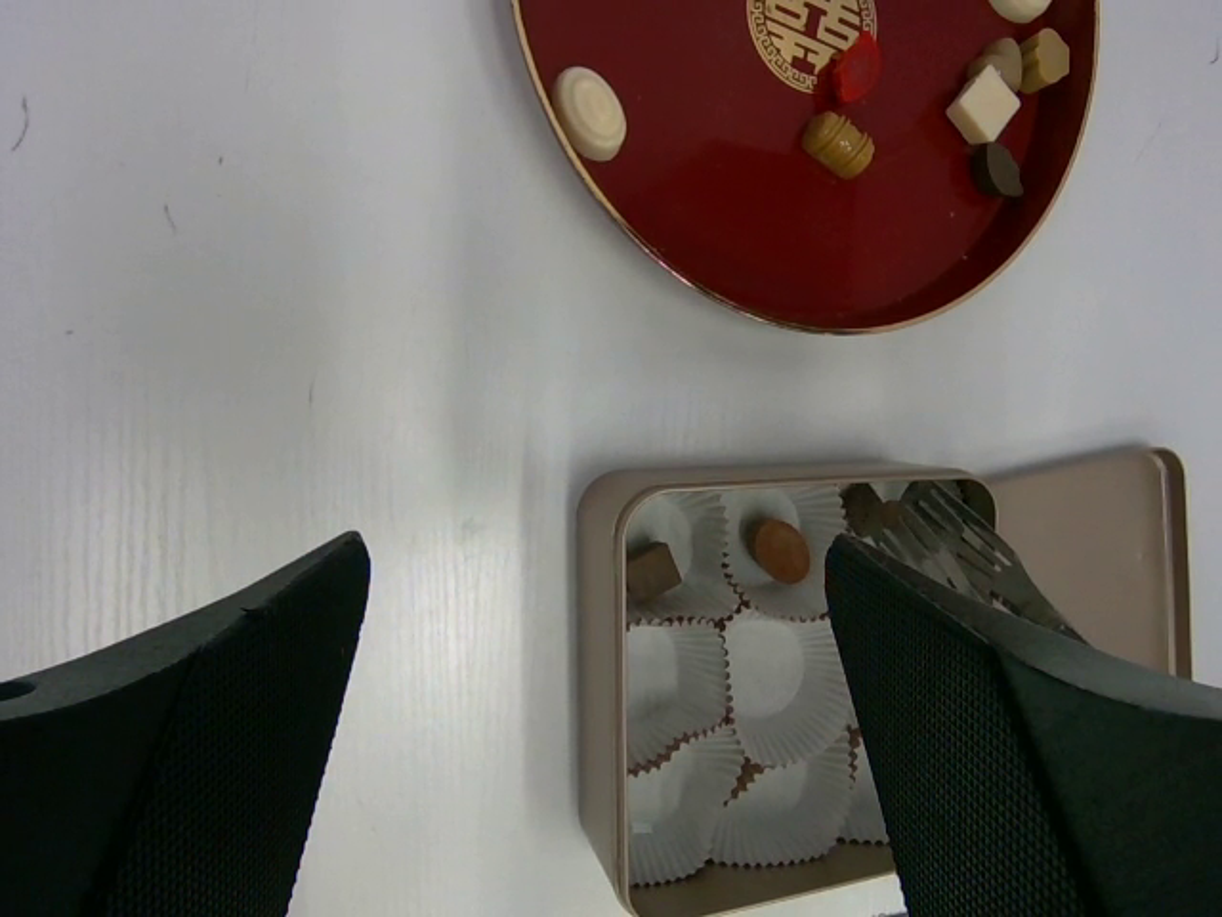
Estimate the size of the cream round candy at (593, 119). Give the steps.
True span ≈ 3.8 cm
Edges: (568, 69), (611, 156)
Span in pixels = √((611 − 568)² + (156 − 69)²) = 97 px
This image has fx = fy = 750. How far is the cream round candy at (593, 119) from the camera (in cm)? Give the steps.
Distance from the camera = focal length × true span / span in pixels = 750 × 3.8 / 97 = 29.4 cm
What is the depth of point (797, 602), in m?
0.34
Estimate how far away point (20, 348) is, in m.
0.26
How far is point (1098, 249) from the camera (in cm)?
41.6
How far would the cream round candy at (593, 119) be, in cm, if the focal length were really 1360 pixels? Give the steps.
Distance from the camera = focal length × true span / span in pixels = 1360 × 3.8 / 97 = 53.3 cm
